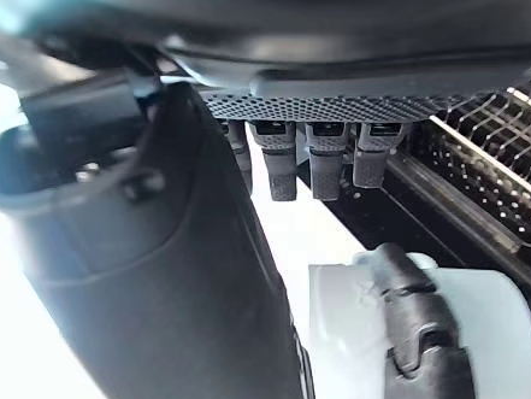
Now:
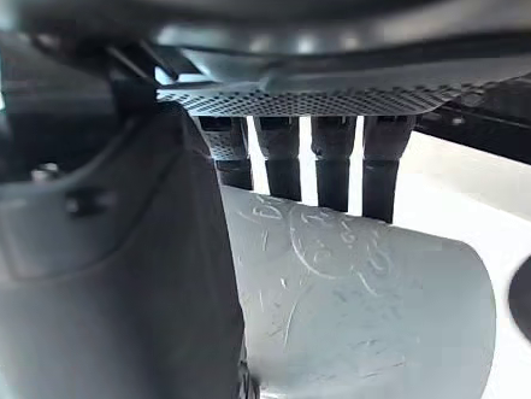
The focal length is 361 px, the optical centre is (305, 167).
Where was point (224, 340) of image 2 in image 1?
on the gripper
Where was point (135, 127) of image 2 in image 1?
on the gripper
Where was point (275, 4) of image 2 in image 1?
moved
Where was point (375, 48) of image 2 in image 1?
on the gripper
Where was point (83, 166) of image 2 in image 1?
on the gripper
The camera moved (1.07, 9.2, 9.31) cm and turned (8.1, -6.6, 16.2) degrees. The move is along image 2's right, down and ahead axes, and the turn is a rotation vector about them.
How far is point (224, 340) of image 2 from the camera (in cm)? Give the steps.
Same point in image 1: it moves with the camera, so can't triangulate
Depth ≈ 7.5 cm
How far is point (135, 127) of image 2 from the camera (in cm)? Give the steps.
Same point in image 1: it moves with the camera, so can't triangulate
Depth ≈ 5.2 cm
